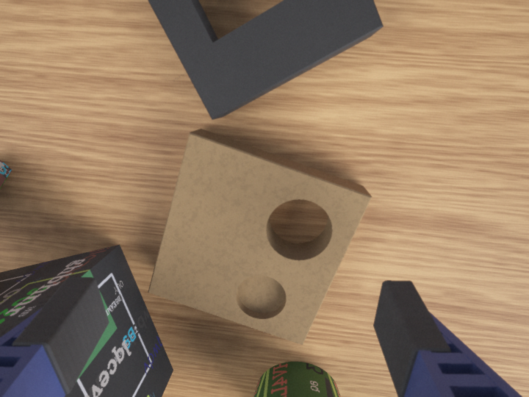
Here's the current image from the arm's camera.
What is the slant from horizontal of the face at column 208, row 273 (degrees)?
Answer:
0 degrees
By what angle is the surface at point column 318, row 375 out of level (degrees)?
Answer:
82 degrees
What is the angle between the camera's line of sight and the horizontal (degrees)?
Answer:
72 degrees
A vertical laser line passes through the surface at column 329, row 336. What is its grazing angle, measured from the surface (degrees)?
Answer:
90 degrees
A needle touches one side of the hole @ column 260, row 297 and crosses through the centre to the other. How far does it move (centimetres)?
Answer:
2.1 cm
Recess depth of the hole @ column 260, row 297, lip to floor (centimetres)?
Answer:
0.4 cm
